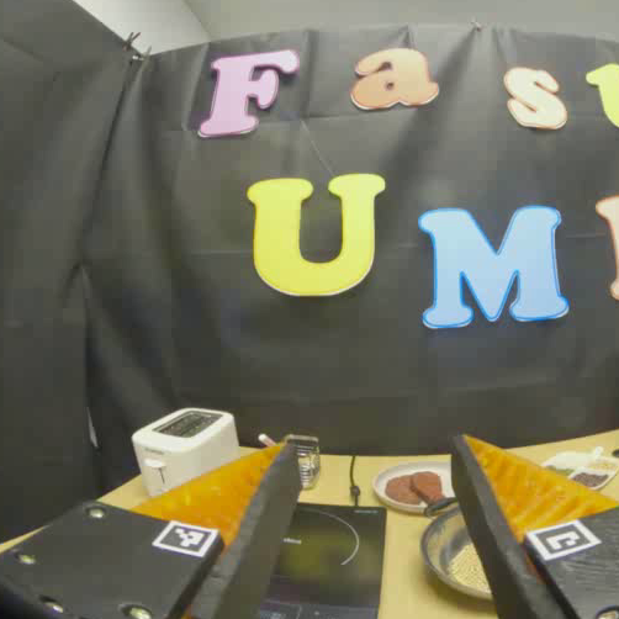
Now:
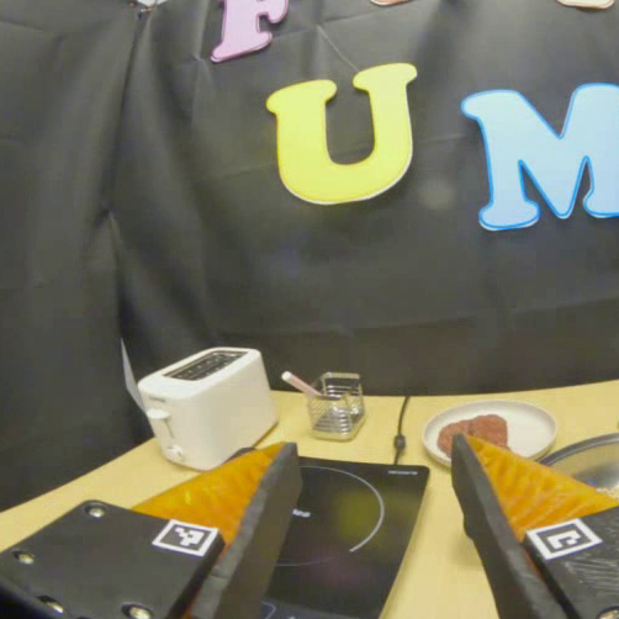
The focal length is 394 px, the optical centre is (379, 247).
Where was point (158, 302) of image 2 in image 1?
[124, 360]
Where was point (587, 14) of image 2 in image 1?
[540, 134]
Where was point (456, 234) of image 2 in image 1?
[403, 329]
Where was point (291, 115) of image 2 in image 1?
[269, 209]
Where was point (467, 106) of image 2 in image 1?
[424, 221]
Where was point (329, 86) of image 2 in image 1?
[306, 186]
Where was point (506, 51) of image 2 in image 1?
[464, 167]
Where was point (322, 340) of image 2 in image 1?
[280, 407]
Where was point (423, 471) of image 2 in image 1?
[382, 511]
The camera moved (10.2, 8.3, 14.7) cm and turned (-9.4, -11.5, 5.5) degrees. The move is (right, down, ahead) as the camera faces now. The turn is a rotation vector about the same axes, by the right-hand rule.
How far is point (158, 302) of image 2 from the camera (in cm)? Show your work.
In image 1: (124, 360)
Lens distortion: too large to triangulate
Depth ≈ 92.7 cm
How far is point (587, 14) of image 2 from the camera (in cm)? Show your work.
In image 1: (540, 134)
Lens distortion: too large to triangulate
Depth ≈ 70.8 cm
